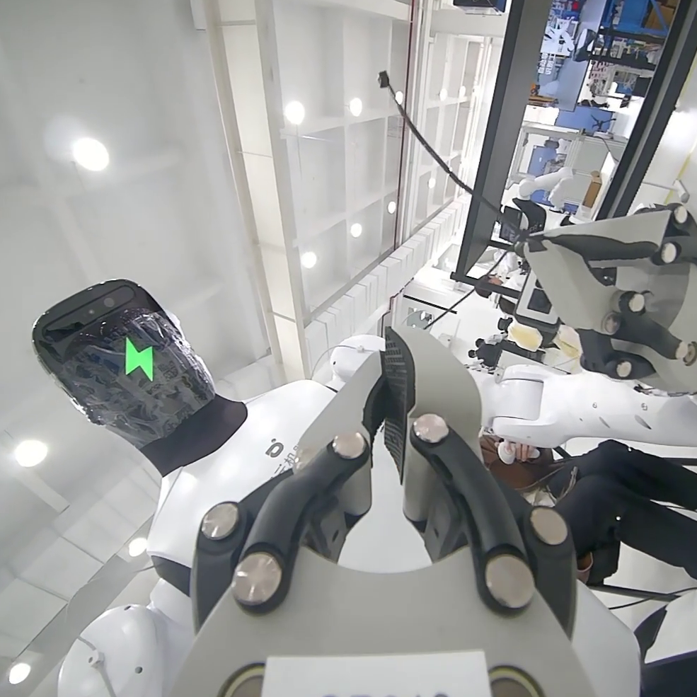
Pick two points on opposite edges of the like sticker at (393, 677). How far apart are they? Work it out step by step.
Actual span: about 3.2 cm
Endpoints: (264, 677), (487, 677)
Span in pixels = 487 - 264 = 223 px
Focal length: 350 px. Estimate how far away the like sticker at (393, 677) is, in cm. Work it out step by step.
Distance from the camera = focal length * actual span / span in pixels = 350 * 3.2 / 223 = 5.0 cm
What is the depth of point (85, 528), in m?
2.956
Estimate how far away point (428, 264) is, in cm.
556.2
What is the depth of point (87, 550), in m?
3.022
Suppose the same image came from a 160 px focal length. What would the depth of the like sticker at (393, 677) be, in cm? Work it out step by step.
Distance from the camera = focal length * actual span / span in pixels = 160 * 3.2 / 223 = 2.3 cm
